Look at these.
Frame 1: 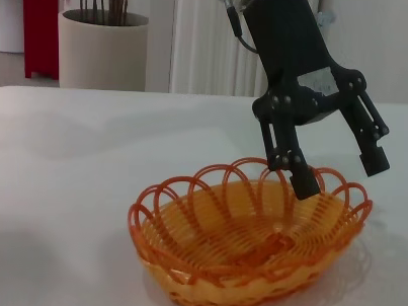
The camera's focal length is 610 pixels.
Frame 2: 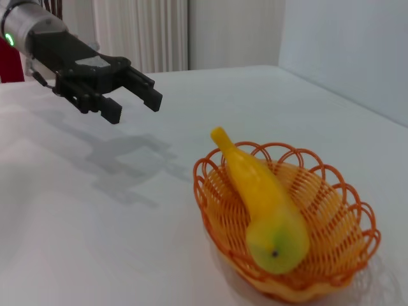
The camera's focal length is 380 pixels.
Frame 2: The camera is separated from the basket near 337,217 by 12 inches.
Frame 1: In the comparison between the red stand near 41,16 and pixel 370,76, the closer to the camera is pixel 370,76.
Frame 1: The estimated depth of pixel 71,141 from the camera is 23 inches.
